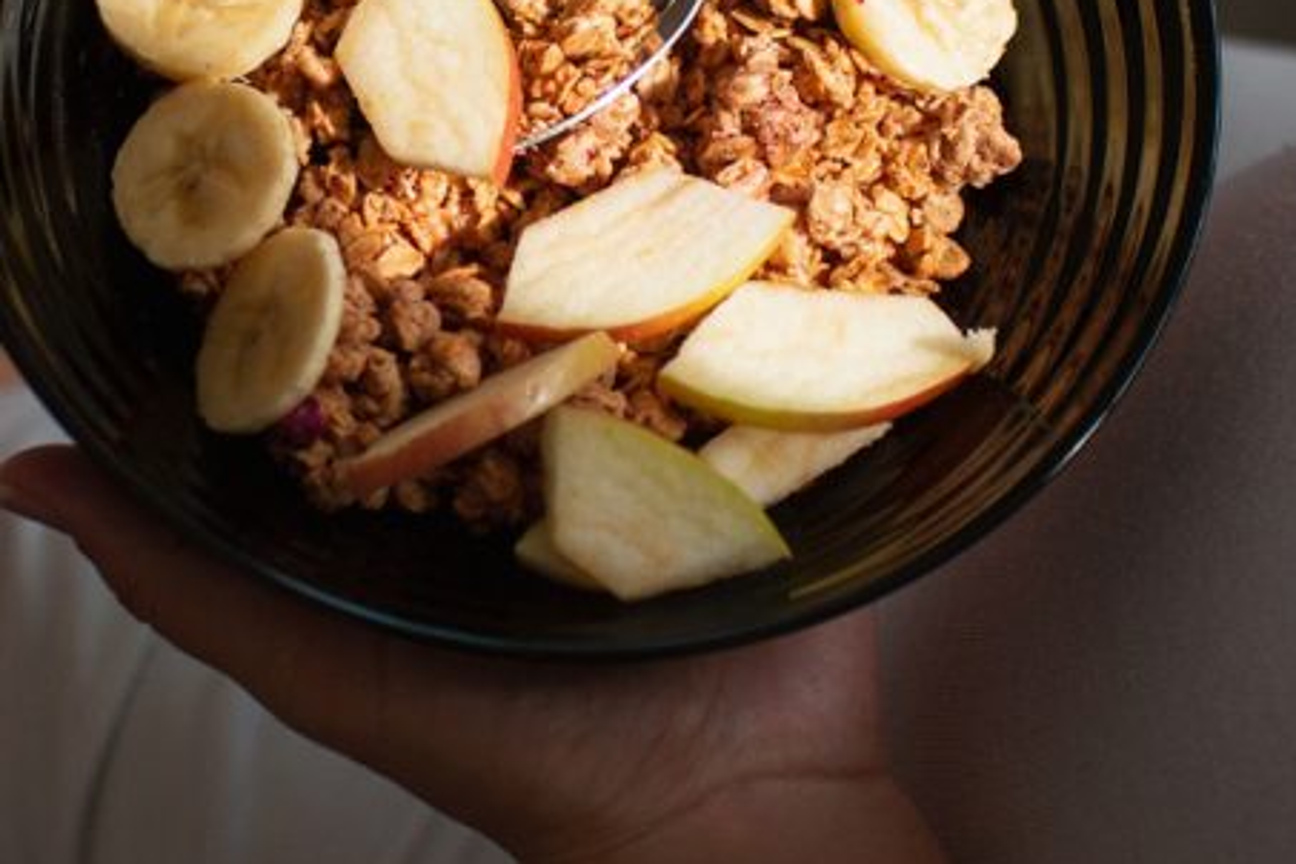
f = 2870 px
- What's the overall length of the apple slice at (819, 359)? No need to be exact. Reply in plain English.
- About 5 centimeters, I think.
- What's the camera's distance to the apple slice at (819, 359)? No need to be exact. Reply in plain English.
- 41 centimeters from the camera.
